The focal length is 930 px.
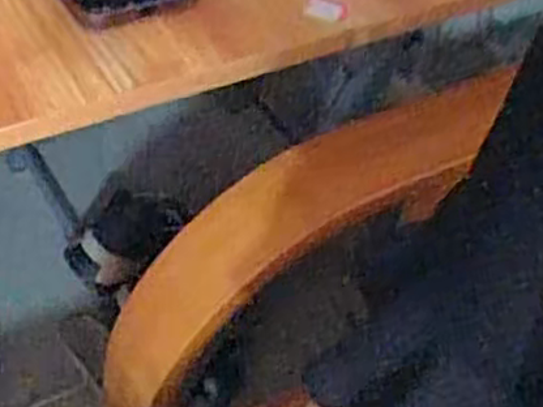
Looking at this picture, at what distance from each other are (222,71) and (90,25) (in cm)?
8.2

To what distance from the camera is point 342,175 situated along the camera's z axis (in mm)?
626

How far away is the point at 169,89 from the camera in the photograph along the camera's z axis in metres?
0.51

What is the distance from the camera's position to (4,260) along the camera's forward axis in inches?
46.10

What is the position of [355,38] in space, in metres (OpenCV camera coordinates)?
(0.050, -0.099, 0.566)

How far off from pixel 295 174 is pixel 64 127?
18.6 cm

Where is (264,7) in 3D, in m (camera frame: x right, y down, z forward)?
(-0.004, -0.119, 0.563)

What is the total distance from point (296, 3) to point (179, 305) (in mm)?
209

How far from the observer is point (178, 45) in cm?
52.5

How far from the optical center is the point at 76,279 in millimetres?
1097

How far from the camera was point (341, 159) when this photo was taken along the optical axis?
2.080 feet

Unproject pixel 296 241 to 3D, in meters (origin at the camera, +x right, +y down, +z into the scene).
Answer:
(0.015, 0.024, 0.608)

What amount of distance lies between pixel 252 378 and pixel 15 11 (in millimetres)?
318

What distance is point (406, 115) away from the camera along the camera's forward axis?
658 mm

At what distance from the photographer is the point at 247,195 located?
62.4cm

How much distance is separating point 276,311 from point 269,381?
0.187ft

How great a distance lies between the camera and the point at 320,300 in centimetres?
68.3

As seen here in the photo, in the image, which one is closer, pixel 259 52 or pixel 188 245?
pixel 259 52

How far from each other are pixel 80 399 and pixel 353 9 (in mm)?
718
